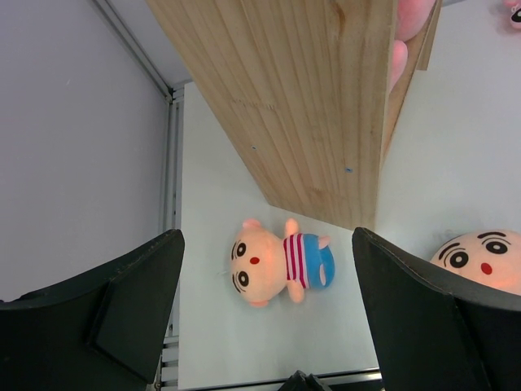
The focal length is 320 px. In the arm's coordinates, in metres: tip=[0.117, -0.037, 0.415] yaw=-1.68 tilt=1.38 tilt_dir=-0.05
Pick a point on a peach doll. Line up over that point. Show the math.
Peach doll: at (281, 265)
Going straight down, the gripper lands at: (338, 330)
Gap right in the image ≈ -0.071 m
Gap up in the image ≈ 0.087 m
Image right, in the arm's axes = (cos(yaw), sin(yaw)) = (cos(-1.68), sin(-1.68)) = (-0.109, -0.994)
Image up, in the arm's axes = (-sin(yaw), cos(yaw)) = (0.994, -0.109)
Move = gap right * image right + gap up * image up = -0.071 * (-0.109, -0.994) + 0.087 * (0.994, -0.109) = (0.094, 0.061) m
Goal = tip + move = (0.117, -0.037) + (0.094, 0.061) = (0.211, 0.024) m
Distance to move = sqrt(0.094^2 + 0.061^2) = 0.112 m
Lined up before moving (within 0.02 m)? 0.112 >= 0.02, so no
